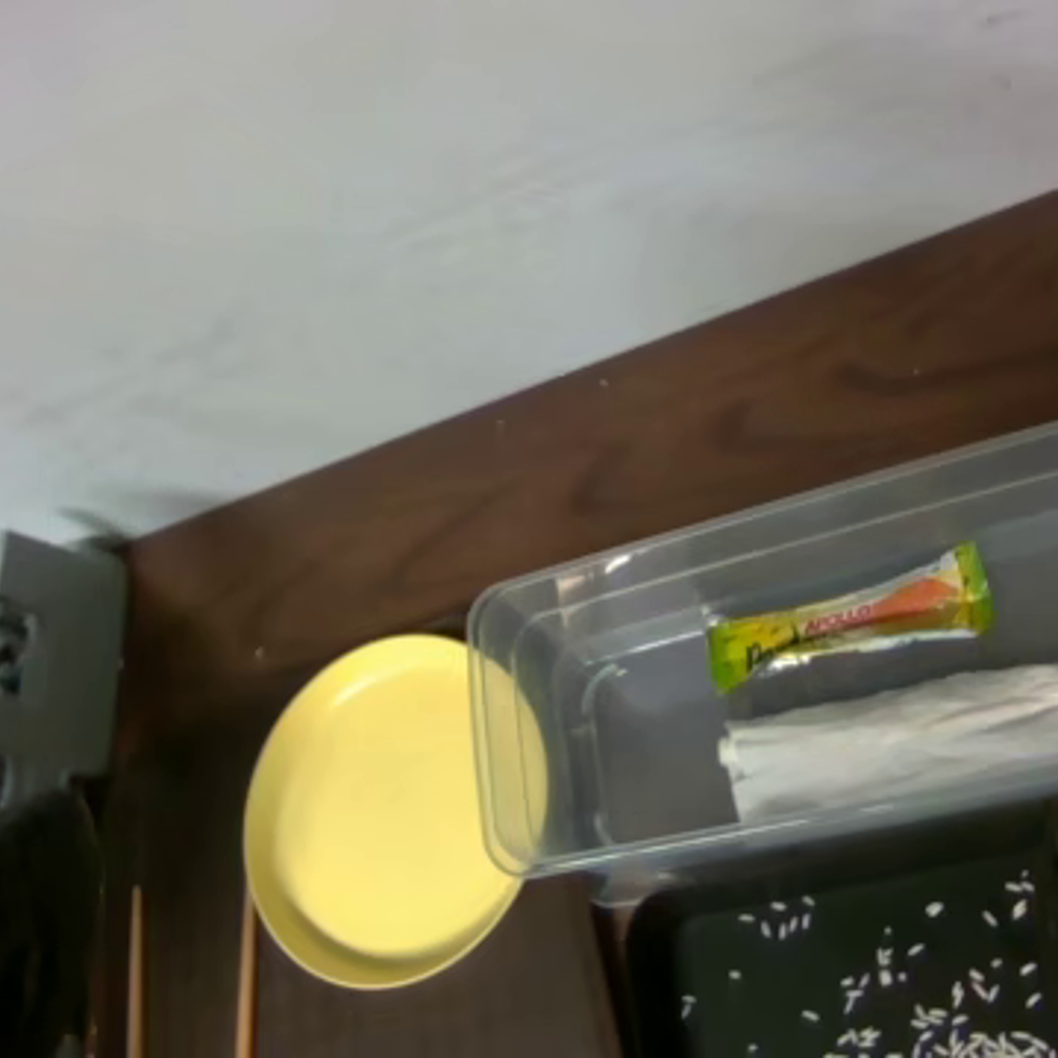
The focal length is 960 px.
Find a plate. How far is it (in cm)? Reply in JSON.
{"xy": [383, 894], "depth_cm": 51.4}
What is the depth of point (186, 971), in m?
0.54
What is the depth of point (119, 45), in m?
0.41
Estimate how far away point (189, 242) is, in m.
0.49
